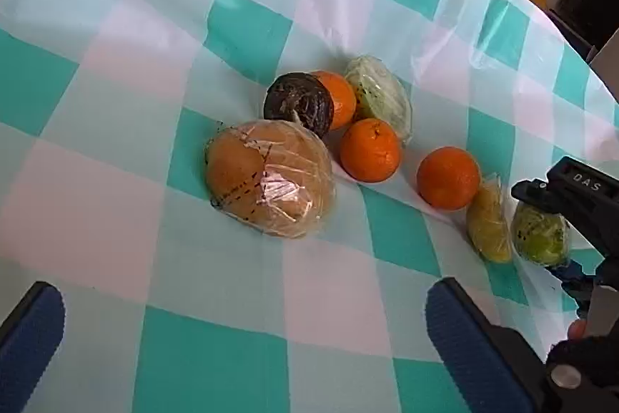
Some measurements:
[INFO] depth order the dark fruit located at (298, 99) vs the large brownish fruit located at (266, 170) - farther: The dark fruit
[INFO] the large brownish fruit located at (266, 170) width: 5.7 cm
